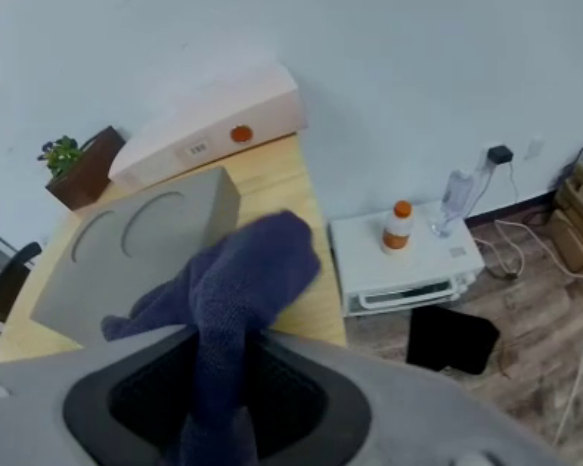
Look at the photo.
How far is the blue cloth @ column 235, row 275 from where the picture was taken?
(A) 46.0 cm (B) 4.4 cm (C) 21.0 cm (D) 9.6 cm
(D)
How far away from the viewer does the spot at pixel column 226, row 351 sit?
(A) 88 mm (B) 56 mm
(A)
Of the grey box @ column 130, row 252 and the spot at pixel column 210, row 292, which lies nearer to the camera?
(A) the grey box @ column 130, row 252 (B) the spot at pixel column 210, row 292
(B)
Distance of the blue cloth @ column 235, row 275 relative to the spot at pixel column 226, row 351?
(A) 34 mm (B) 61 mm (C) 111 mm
(A)
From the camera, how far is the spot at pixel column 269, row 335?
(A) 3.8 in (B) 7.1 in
(A)
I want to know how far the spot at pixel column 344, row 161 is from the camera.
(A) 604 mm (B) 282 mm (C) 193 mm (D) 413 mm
(A)
